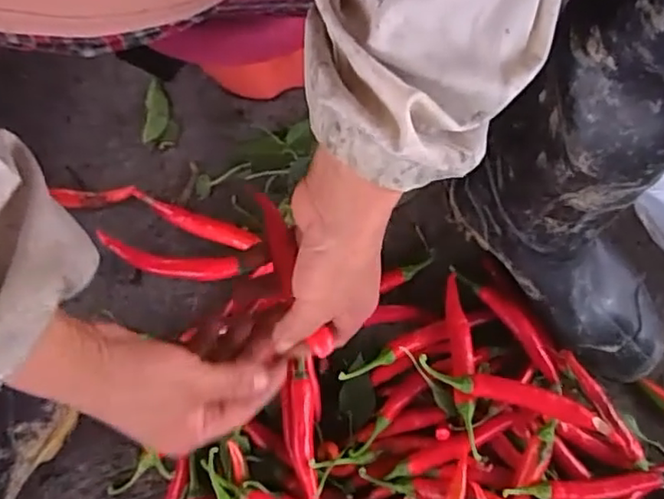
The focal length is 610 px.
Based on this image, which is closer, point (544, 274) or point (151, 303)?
point (544, 274)

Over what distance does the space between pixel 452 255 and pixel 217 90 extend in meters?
0.295

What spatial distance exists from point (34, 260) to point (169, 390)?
0.108 metres

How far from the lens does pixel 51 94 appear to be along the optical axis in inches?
26.36

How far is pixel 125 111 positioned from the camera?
0.668 meters

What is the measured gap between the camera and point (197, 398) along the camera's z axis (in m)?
0.392

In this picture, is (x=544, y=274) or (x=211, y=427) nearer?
(x=211, y=427)

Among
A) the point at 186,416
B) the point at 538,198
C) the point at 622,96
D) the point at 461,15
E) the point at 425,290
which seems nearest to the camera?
the point at 461,15

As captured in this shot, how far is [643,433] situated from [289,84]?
0.474 meters

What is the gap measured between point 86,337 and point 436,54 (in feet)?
0.820

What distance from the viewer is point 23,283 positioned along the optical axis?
0.325 m

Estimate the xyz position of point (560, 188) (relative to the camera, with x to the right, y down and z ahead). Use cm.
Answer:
(16.1, -4.3, 41.1)

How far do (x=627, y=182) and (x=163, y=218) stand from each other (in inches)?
17.25

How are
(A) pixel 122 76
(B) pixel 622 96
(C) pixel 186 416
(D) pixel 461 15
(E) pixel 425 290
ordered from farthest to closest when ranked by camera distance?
(A) pixel 122 76
(E) pixel 425 290
(C) pixel 186 416
(B) pixel 622 96
(D) pixel 461 15

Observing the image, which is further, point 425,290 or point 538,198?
point 425,290

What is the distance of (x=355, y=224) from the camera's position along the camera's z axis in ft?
1.142

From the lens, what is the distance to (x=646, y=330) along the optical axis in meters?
0.517

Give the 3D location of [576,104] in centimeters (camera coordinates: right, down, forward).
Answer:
(15.2, -9.0, 36.5)

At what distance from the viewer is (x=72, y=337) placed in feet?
1.185

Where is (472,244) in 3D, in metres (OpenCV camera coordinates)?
(0.136, -0.004, 0.571)

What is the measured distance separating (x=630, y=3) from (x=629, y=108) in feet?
0.206

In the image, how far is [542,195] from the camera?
1.421ft

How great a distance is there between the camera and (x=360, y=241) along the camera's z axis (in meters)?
0.353
